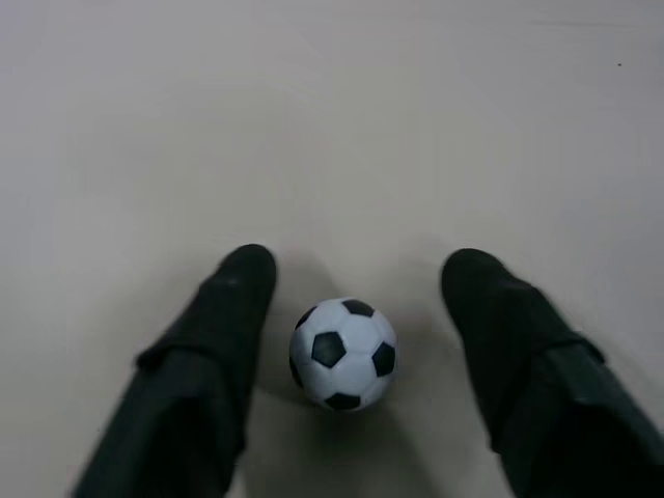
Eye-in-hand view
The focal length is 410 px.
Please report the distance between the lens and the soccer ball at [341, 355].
~0.082 m
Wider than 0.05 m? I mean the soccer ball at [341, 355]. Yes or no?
no
